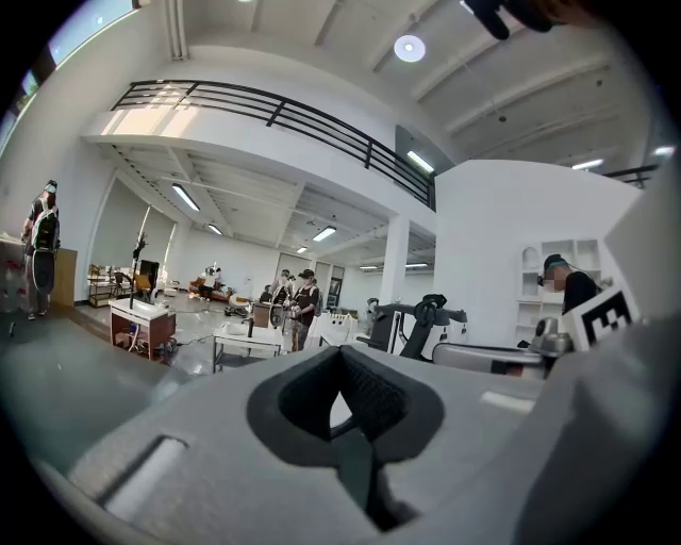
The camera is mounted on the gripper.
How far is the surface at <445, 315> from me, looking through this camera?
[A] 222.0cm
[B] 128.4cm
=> B
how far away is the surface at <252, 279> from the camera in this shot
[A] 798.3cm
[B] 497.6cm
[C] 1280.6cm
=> B
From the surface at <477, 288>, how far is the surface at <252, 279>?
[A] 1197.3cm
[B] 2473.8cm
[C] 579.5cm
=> C
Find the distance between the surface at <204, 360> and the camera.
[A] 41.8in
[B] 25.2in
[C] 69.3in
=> C
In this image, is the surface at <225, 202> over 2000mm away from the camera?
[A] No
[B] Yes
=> B
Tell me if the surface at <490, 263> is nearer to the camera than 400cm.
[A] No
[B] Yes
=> B
